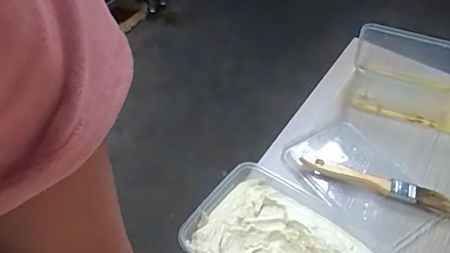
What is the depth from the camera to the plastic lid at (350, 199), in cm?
54.3
